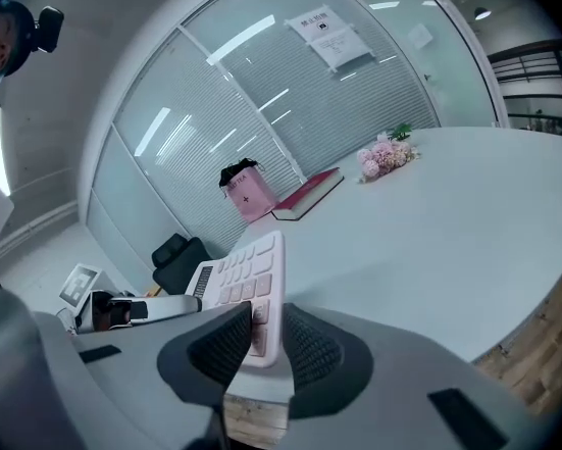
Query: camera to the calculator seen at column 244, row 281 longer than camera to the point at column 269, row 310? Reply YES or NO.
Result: YES
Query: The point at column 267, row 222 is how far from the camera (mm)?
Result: 717 millimetres
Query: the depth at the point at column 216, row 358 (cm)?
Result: 6.2 centimetres
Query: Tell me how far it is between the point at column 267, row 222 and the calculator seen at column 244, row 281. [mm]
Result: 589 millimetres
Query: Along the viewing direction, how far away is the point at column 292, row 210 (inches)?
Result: 19.5 inches
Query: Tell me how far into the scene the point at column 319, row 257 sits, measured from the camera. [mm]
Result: 285 millimetres
